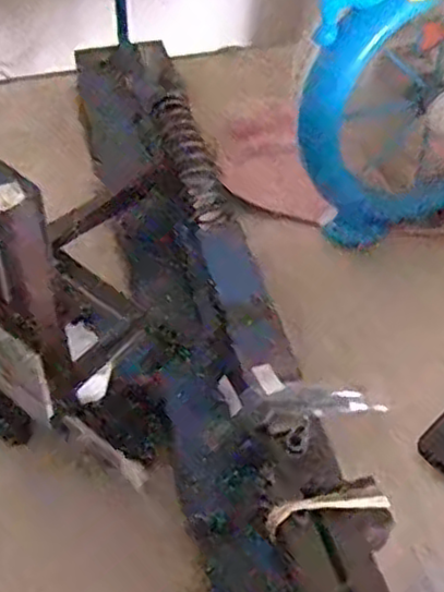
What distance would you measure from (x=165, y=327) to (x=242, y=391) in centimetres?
12.6

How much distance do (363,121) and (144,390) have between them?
11.17 inches

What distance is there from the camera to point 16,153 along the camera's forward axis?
831 mm

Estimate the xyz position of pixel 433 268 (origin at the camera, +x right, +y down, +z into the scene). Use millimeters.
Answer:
(186, -25, 686)

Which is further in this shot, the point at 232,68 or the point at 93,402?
the point at 232,68

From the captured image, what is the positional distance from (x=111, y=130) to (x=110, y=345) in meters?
0.34

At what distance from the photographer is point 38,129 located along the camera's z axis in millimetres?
836

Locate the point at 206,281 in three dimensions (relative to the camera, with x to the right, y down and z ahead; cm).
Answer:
(-1.1, -1.1, 53.8)

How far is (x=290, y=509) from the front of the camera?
0.37 m

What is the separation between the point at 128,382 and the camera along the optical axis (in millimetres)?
531

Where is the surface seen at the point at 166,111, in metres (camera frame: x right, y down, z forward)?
(-0.044, -0.146, 0.597)

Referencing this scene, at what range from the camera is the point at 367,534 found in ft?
1.22

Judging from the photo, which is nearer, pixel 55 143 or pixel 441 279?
pixel 441 279

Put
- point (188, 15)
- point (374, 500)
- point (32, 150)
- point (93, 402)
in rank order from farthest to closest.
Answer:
point (188, 15) > point (32, 150) > point (93, 402) > point (374, 500)

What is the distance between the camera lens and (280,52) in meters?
0.92

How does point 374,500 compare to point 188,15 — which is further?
point 188,15

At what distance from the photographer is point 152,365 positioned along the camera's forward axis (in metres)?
0.54

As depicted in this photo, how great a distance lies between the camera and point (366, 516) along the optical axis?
0.37 metres

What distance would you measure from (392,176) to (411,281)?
0.316 feet

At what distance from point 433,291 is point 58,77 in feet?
1.56

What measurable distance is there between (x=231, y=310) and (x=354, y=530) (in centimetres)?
21.4

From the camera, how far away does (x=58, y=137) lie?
853mm

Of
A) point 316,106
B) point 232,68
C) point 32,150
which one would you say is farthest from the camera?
point 232,68
